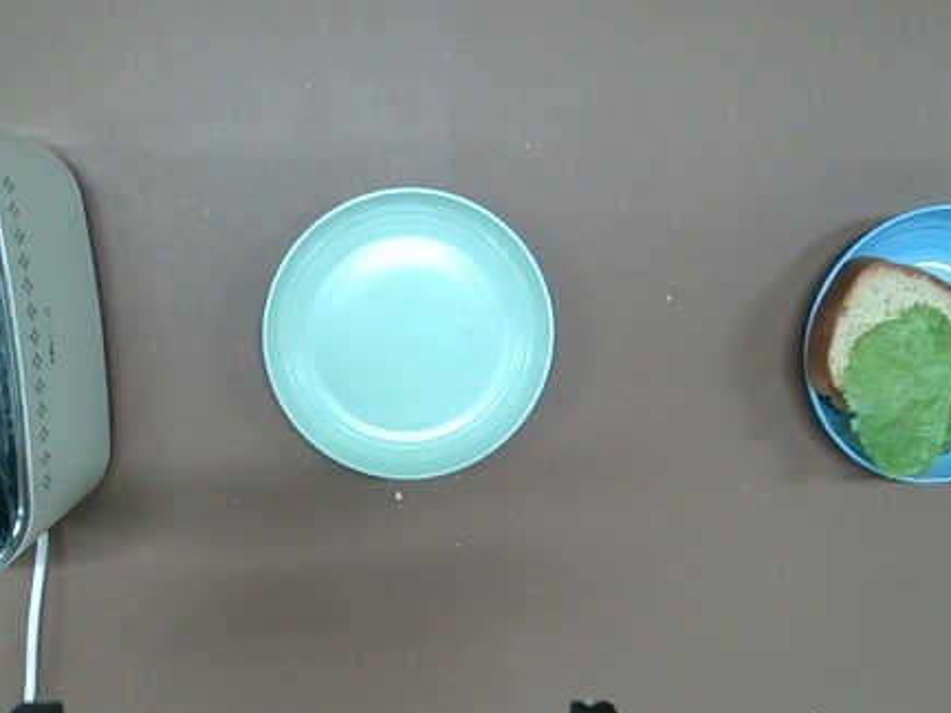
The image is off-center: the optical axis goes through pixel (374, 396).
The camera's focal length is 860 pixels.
Question: Camera-frame coordinates of the lettuce (x right, y up, z backward), in millimetres?
Answer: (370, 10, -571)

